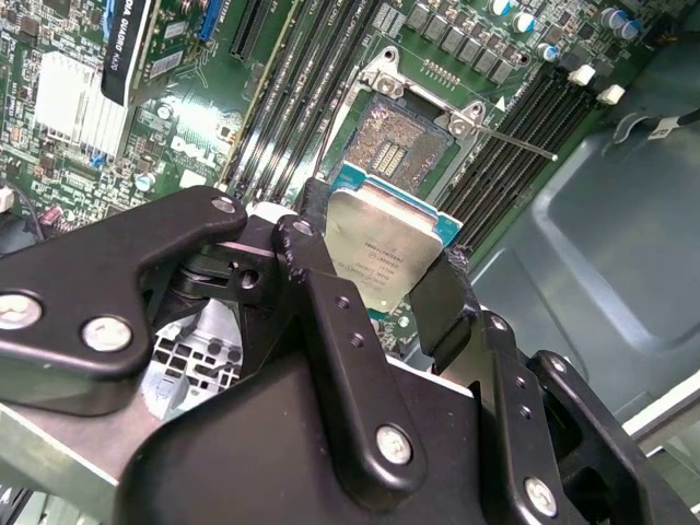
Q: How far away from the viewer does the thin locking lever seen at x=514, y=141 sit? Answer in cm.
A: about 24.3 centimetres
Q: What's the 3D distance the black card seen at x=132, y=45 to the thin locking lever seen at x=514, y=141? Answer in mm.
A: about 193 millimetres
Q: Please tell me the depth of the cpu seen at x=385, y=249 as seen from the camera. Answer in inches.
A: about 5.8 inches
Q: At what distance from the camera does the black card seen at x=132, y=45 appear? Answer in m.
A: about 0.155 metres
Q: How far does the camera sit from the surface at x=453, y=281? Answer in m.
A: about 0.136 metres
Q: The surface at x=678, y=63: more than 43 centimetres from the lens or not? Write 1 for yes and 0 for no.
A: 0
